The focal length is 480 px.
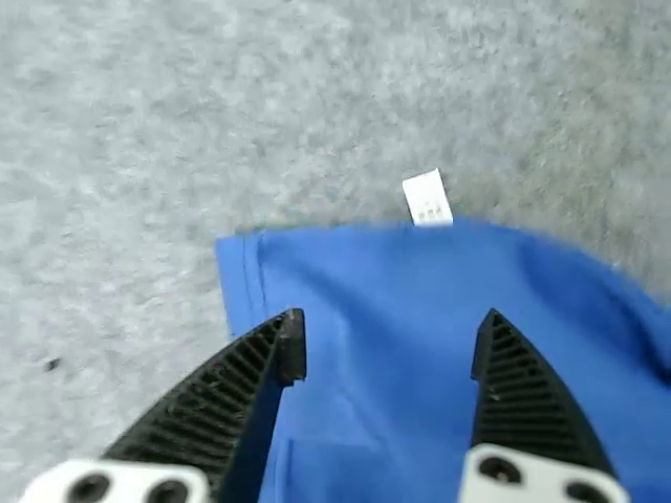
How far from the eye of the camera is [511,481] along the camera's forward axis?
7.3 cm

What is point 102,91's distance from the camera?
0.185 metres

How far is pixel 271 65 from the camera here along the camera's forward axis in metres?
0.186

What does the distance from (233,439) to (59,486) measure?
28 mm

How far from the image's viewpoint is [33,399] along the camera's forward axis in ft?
0.705

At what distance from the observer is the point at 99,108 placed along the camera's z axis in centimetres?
18.7

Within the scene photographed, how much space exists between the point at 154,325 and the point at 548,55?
18.7 centimetres

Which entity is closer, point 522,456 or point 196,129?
point 522,456

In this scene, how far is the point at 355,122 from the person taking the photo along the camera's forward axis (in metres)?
0.186

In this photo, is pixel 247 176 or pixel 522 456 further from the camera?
pixel 247 176

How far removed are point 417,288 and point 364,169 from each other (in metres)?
0.051

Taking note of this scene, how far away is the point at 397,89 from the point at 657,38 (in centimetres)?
8.8

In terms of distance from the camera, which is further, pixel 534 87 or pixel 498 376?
pixel 534 87

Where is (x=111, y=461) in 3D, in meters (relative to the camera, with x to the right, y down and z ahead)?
(-0.035, 0.036, 0.079)

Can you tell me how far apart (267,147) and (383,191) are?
4.9 cm

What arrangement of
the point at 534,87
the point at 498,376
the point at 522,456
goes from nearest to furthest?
the point at 522,456 → the point at 498,376 → the point at 534,87

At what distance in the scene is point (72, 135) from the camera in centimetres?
18.9

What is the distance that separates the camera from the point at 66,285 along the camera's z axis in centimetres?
20.3

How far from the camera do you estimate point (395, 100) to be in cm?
18.2

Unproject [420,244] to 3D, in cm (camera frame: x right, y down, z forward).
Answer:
(3.8, 0.0, 18.4)

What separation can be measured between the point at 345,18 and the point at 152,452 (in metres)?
0.159

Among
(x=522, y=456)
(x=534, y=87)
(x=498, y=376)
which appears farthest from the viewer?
(x=534, y=87)

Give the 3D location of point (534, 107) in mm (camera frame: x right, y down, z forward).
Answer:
(78, -50, 176)
